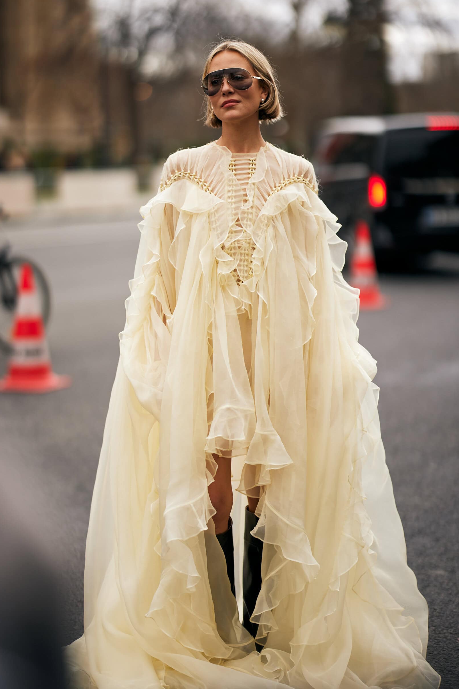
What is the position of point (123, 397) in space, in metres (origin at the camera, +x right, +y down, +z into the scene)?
(-0.35, 0.17, 5.45)

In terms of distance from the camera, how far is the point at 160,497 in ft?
17.2

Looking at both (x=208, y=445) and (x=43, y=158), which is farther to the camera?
(x=43, y=158)

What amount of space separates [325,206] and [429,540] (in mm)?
2921

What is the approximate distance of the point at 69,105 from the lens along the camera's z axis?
77.8 metres

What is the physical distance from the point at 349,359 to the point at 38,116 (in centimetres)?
7189

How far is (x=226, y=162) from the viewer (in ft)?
17.5

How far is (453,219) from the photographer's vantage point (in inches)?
872

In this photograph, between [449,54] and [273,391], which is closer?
[273,391]

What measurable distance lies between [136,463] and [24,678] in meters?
2.08

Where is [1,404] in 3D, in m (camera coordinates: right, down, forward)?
(-1.68, 0.44, 12.27)

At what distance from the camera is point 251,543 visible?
5760mm

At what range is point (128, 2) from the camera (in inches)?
2805

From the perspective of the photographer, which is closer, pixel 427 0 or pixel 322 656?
pixel 322 656

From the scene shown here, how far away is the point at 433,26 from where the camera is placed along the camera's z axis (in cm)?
7315

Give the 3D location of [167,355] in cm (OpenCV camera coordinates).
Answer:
(-20, 4, 539)

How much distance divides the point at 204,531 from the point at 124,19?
6796cm

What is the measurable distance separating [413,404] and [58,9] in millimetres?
65327

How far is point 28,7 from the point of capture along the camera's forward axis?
75546 millimetres

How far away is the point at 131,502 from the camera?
5.47 m

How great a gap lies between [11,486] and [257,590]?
1759 millimetres

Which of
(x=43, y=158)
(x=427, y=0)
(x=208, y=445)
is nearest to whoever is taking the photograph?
(x=208, y=445)

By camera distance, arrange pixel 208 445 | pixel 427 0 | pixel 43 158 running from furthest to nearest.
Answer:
1. pixel 427 0
2. pixel 43 158
3. pixel 208 445
